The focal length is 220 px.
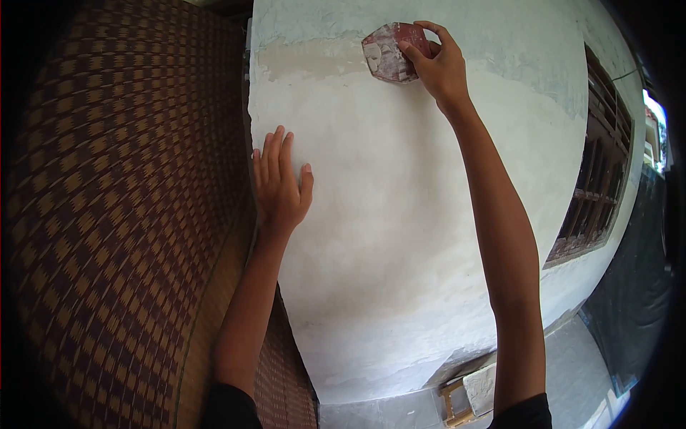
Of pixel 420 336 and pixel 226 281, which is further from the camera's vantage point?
pixel 420 336

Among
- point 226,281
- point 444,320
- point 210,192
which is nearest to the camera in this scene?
point 210,192

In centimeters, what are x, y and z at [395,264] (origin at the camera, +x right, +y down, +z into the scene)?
(11.8, 9.9, 47.1)

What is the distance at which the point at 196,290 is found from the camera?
0.27m

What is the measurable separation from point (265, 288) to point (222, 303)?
114mm

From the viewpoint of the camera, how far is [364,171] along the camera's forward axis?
0.36 metres

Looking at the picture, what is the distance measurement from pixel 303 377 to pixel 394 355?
55.2 centimetres

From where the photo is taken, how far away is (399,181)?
1.233 feet

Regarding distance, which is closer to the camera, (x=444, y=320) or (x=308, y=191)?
(x=308, y=191)

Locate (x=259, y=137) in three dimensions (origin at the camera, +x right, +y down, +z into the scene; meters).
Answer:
(-0.133, -0.133, 0.317)

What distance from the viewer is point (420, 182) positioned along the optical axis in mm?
379

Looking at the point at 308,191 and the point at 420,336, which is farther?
the point at 420,336

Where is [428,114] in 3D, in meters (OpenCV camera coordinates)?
(0.142, -0.175, 0.315)

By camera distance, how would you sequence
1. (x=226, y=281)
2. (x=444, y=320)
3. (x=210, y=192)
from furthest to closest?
1. (x=444, y=320)
2. (x=226, y=281)
3. (x=210, y=192)

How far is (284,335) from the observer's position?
0.79 metres

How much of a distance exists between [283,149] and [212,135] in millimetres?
165

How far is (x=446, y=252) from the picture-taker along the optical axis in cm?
46.5

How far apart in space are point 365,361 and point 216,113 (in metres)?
0.93

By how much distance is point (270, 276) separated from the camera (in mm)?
338

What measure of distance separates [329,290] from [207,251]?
291mm

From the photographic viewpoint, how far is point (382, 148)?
0.34m

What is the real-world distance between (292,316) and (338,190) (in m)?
0.39

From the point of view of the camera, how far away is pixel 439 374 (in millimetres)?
1011
